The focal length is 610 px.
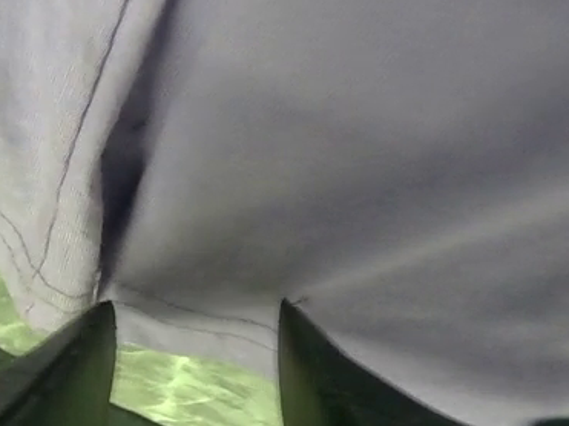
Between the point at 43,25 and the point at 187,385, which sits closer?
the point at 43,25

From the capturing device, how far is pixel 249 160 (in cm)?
12.4

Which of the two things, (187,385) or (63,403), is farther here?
(187,385)

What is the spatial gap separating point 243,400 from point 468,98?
134mm

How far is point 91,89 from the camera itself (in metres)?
0.11

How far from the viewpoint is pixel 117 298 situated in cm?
16.2

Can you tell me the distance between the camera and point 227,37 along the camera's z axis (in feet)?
0.35

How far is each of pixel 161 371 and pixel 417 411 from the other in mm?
134

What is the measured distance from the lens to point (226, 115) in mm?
117

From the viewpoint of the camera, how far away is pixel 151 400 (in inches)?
8.64

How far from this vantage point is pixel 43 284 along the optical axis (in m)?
0.15

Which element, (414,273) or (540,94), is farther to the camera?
(414,273)

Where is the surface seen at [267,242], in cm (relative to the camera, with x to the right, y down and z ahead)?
(-0.4, 0.7, 14.0)

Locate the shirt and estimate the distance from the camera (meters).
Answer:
[405,78], 0.107 meters

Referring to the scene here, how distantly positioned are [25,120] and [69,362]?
0.06 meters

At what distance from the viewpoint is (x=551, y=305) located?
140mm

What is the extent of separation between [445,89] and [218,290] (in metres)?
0.08

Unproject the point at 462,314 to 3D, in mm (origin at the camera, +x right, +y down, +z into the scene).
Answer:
(41, 24, 146)
